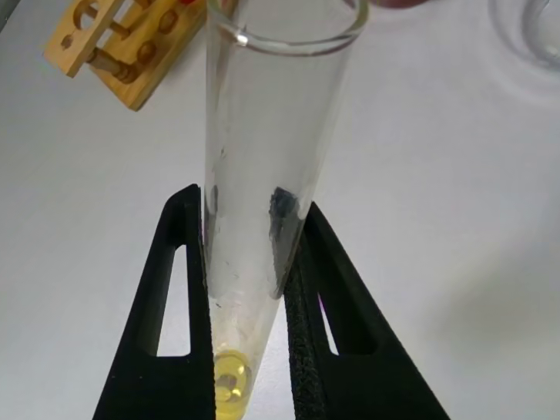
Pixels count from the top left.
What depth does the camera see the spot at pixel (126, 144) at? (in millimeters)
419 millimeters
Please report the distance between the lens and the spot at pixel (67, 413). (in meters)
0.407 meters
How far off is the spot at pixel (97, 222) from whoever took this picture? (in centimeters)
42.1 centimeters
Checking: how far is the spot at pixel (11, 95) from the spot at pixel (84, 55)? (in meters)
0.213 meters
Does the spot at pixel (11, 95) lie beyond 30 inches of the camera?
no
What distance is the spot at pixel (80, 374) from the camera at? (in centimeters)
40.7 centimeters
